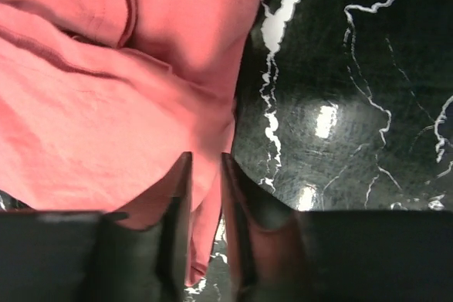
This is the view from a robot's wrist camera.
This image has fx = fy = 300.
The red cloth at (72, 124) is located 0.111 m from the end effector's fingertips.
